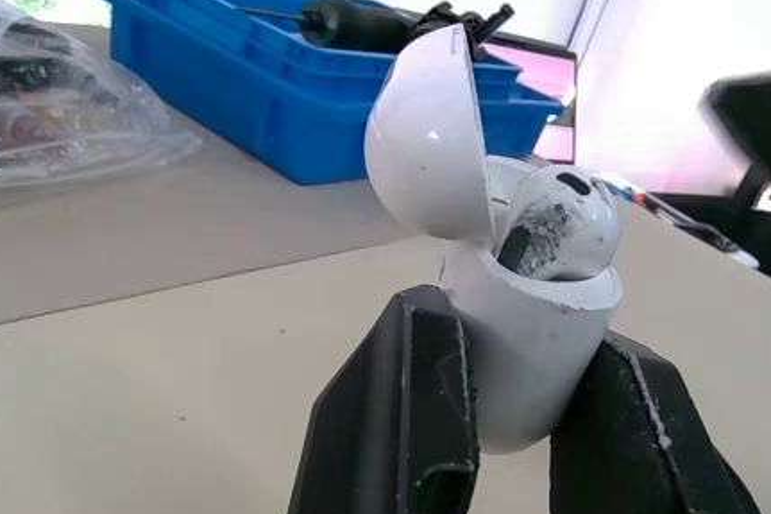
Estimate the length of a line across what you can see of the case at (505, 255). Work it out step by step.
Actual size: about 4.7 cm
Edges: (416, 41), (566, 401)
Size in pixels = sqrt((566 - 416)^2 + (401 - 41)^2) = 390 px
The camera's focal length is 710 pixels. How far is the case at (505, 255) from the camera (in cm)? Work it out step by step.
Distance from the camera = focal length * actual size / size in pixels = 710 * 4.7 / 390 = 8.6 cm
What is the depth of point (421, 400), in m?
0.07
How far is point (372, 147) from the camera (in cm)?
8.1
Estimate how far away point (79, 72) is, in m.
0.37
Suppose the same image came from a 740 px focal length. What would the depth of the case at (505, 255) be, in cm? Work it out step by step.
Distance from the camera = focal length * actual size / size in pixels = 740 * 4.7 / 390 = 8.9 cm
